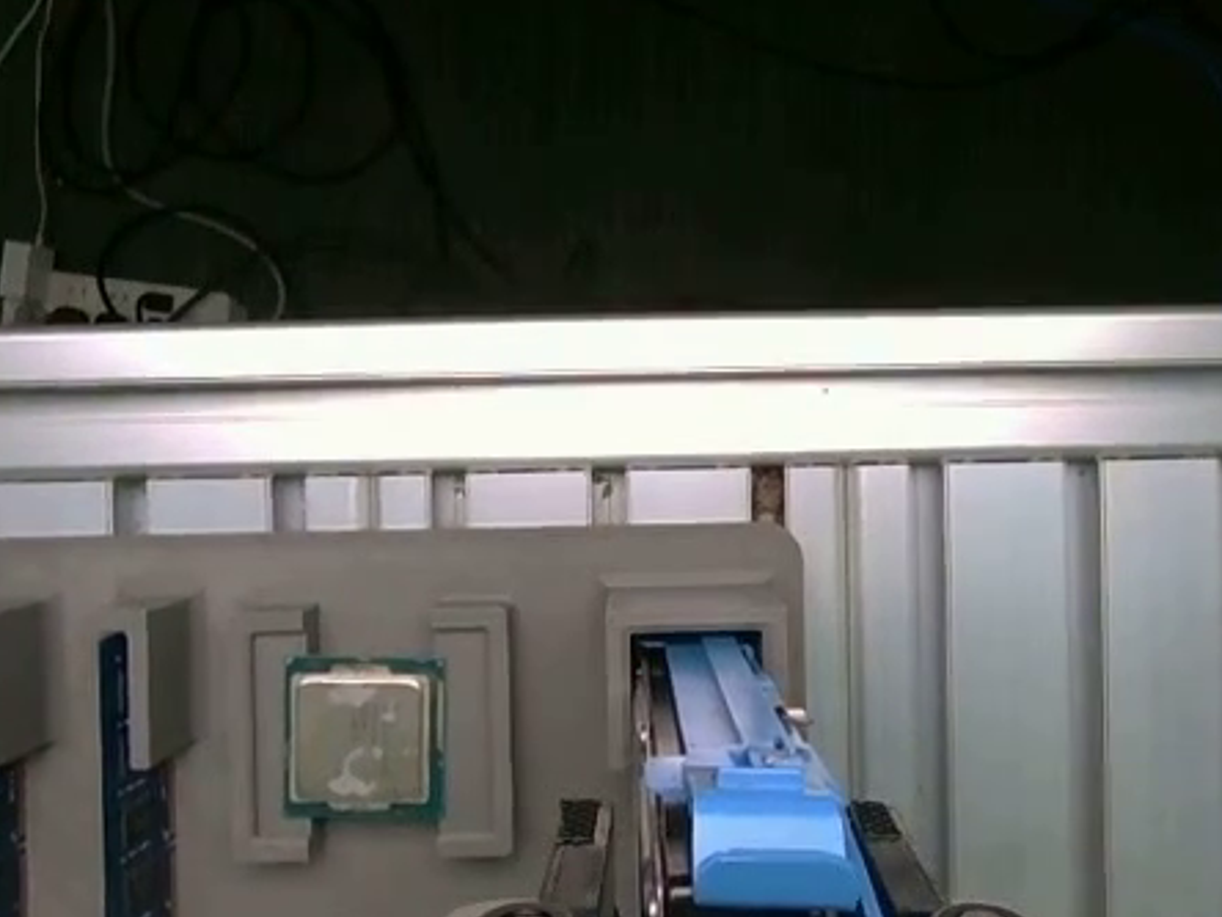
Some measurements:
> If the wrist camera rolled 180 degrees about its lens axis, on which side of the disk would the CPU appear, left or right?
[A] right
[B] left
A
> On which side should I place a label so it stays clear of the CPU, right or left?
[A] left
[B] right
B
